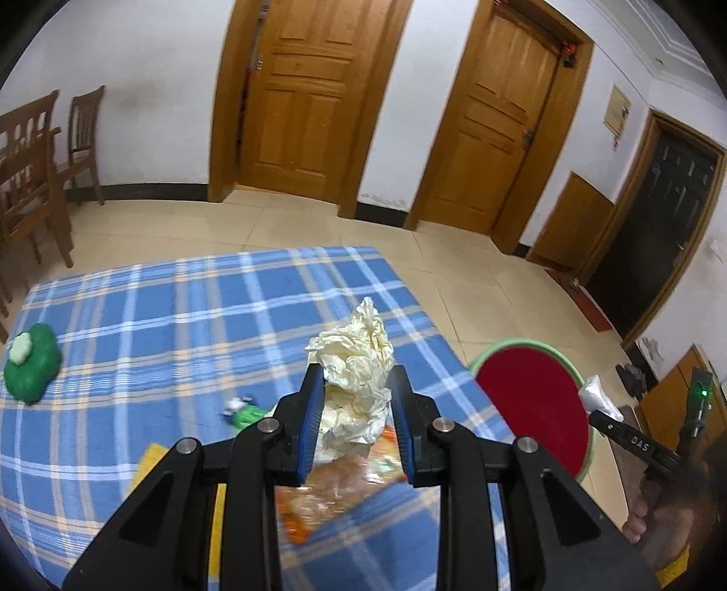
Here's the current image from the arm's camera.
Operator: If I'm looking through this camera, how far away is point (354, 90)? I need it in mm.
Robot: Roughly 1364 millimetres.
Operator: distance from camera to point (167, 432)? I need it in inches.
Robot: 6.3 inches.
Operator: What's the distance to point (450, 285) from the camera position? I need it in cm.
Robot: It's about 145.9 centimetres away.
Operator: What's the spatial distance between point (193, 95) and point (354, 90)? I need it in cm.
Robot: roughly 98.7 centimetres
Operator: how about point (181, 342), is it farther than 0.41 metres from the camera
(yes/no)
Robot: No.
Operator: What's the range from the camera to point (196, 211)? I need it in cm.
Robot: Point (196, 211) sits about 146.7 centimetres away.
